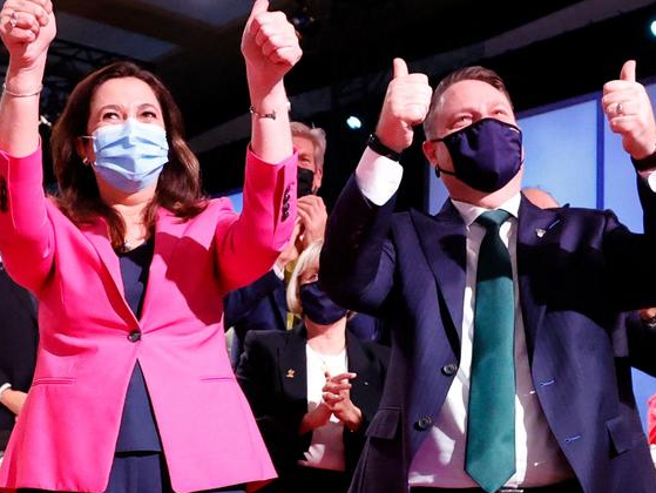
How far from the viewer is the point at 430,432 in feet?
6.04

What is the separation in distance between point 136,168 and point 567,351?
863 millimetres

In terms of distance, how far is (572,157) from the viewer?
8.02 meters

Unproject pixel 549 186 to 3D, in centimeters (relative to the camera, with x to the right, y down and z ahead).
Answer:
(173, -47, 819)

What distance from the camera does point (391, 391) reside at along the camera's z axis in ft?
6.40

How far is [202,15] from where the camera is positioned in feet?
32.3

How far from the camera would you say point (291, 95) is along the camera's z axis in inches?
415

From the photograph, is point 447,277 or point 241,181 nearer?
point 447,277

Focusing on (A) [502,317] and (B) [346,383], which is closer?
(A) [502,317]

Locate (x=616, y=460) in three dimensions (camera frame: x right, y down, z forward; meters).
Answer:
(0.49, 0.36, 1.78)

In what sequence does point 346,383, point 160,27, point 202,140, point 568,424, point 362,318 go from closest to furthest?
point 568,424 < point 346,383 < point 362,318 < point 160,27 < point 202,140

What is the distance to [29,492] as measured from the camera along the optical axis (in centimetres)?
178

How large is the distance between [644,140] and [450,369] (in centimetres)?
52

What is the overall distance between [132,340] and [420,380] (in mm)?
507

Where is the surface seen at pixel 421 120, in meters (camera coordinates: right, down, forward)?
(0.16, -0.22, 1.82)

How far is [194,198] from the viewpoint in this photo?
6.95 ft

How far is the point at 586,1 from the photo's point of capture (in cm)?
800

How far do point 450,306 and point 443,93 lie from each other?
48 centimetres

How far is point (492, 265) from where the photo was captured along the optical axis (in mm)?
1937

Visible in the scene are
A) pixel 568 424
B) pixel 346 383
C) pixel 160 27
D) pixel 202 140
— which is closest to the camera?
pixel 568 424

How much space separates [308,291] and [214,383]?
1.41 metres

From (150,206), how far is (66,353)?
369 mm

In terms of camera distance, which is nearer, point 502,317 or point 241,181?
point 502,317
